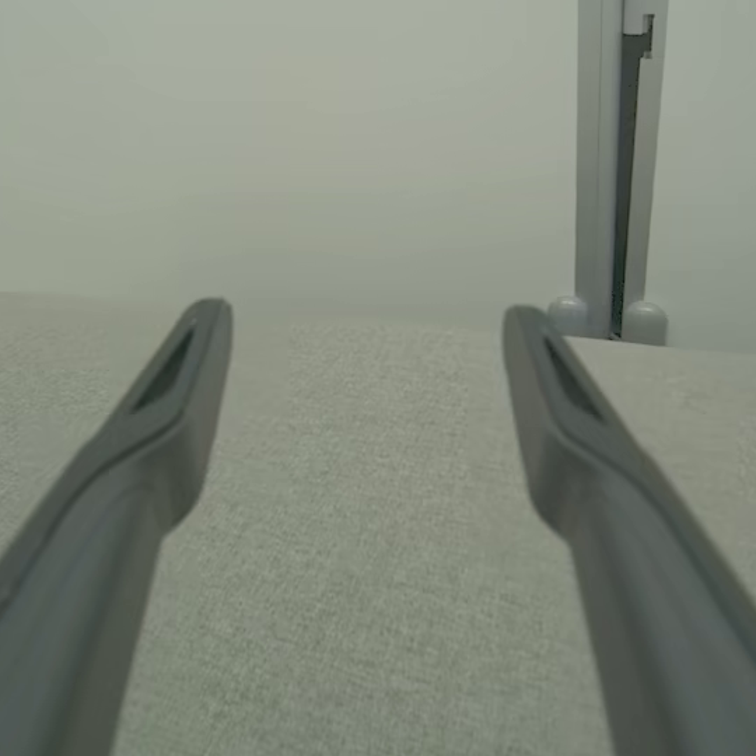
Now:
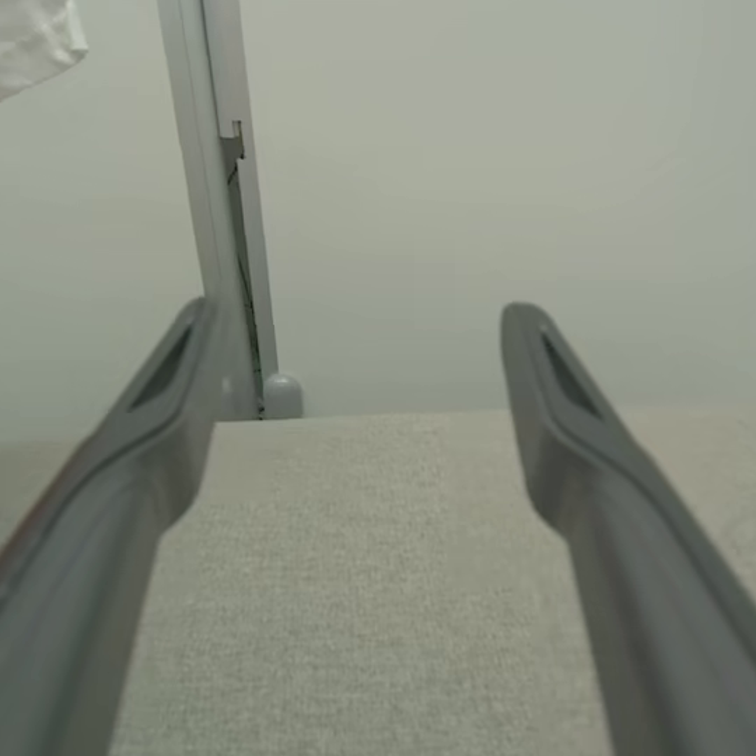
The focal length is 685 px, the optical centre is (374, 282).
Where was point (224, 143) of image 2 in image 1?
[628, 41]
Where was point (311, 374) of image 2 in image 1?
[677, 302]
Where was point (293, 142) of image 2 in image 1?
[712, 39]
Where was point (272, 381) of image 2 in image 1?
[634, 308]
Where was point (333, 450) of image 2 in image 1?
out of view
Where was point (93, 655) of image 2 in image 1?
on the gripper
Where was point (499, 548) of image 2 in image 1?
out of view
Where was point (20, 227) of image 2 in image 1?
[400, 125]
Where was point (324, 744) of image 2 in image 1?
out of view
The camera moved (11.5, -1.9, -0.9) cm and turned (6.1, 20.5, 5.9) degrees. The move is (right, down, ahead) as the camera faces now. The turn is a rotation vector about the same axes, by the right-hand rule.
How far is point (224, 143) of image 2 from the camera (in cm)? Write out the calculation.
In image 1: (628, 41)
Lens distortion: small
With the camera's turn undone = (628, 41) rotated by (-6.1, -20.5, -5.9) degrees = (349, 121)
Disparity in x = 349 - 224 = 125 px
Pixels from centre = 349 - 374 = -25 px
Depth = (focal length * move right - pixels from centre * move ahead) / disparity = (685 * 11.5 - (-25) * (-0.9)) / 125 = (7877.5 - 22.5) / 125 = 7855 / 125 = 62.8 cm
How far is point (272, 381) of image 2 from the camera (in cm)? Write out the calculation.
In image 1: (634, 308)
Lens distortion: small
With the camera's turn undone = (634, 308) rotated by (-6.1, -20.5, -5.9) degrees = (383, 365)
Disparity in x = 383 - 272 = 111 px
Pixels from centre = 383 - 374 = 9 px
Depth = (focal length * move right - pixels from centre * move ahead) / disparity = (685 * 11.5 - 9 * (-0.9)) / 111 = (7877.5 - (-8.1)) / 111 = 7885.6 / 111 = 71.0 cm
